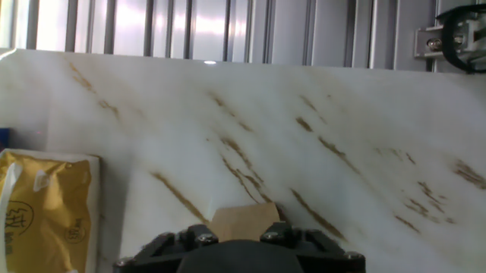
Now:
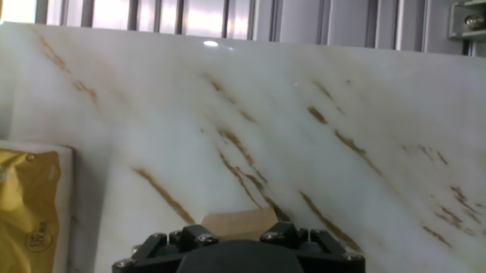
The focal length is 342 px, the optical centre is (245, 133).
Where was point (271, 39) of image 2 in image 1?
[264, 61]
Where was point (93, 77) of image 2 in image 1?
[115, 96]
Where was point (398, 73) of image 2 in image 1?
[371, 88]
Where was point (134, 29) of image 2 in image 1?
[149, 54]
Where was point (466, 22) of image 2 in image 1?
[428, 44]
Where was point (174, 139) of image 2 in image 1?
[184, 147]
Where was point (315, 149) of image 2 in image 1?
[303, 153]
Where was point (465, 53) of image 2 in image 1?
[429, 70]
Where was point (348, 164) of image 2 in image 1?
[331, 165]
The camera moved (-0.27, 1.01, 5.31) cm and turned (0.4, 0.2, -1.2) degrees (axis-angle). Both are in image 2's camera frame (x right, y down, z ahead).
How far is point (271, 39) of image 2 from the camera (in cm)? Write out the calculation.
Match in image 1: (264, 61)
Lens distortion: small
Without the rotation = (264, 61) rotated by (-0.4, -0.2, 1.2) degrees = (264, 64)
Shift in y = 64 - 39 = 25 px
Pixels from centre = 64 - 133 = -69 px
Depth = (focal length * move down - pixels from centre * move ahead) / shift = (342 * 1.01 - (-69) * 5.31) / 25 = (345.42 - (-366.39)) / 25 = 711.81 / 25 = 28.5 cm
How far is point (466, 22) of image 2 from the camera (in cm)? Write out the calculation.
Match in image 1: (428, 44)
Lens distortion: small
Without the rotation = (428, 44) rotated by (-0.4, -0.2, 1.2) degrees = (428, 51)
Shift in x = 428 - 466 = -38 px
Pixels from centre = 428 - 245 = 183 px
Depth = (focal length * move right - pixels from centre * move ahead) / shift = (342 * (-0.27) - 183 * 5.31) / (-38) = (-92.34 - 971.73) / (-38) = -1064.07 / (-38) = 28.0 cm
